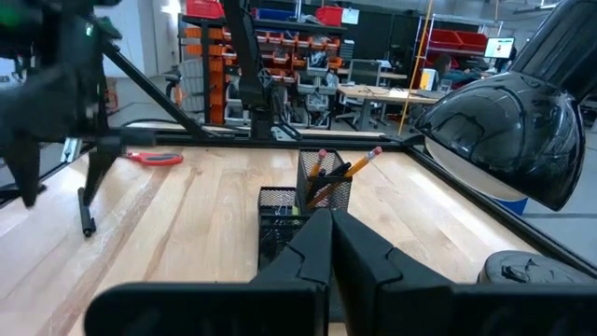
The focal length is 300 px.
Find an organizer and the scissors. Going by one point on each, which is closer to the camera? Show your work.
Organizer: pixel (337, 185), depth ~ 34.7 cm
Scissors: pixel (150, 159), depth ~ 58.4 cm
Comparison: 34.7 < 58.4
Closer to the camera: organizer
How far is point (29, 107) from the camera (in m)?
0.26
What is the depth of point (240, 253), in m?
0.36
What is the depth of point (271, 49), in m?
2.15
